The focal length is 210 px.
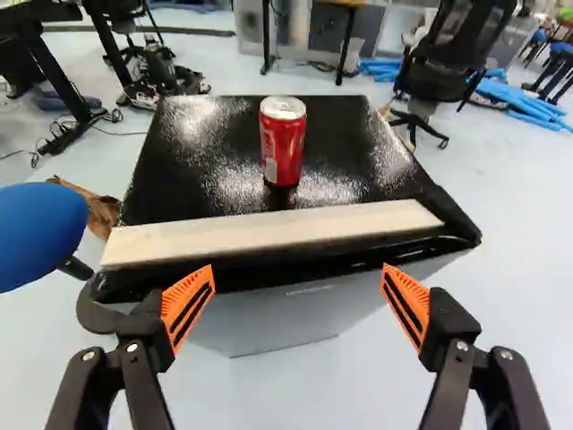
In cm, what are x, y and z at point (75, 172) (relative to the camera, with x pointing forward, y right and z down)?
(136.4, -143.5, -34.4)

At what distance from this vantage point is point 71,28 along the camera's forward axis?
3.089 meters

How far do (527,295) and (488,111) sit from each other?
2.290 meters

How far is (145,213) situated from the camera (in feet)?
0.923

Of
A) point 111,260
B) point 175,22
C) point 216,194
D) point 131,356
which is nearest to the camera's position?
point 131,356

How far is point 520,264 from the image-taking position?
1.241m

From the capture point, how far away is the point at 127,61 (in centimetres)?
213.4

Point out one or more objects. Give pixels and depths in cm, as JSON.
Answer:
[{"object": "light strip", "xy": [269, 233], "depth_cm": 27.5}, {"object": "red drink can", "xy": [282, 144], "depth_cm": 27.5}]

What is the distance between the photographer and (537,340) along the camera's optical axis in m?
0.991

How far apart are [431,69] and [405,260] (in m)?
1.735

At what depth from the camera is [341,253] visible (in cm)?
27.3

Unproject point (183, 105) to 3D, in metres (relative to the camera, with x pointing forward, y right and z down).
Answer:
(0.448, -0.237, -0.253)

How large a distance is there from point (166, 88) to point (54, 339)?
187.2 cm

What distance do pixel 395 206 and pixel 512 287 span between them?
1394 mm

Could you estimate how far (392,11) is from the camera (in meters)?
2.206

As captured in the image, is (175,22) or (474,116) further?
(175,22)

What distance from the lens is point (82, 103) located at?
150.7cm

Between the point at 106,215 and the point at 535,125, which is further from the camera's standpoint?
the point at 535,125
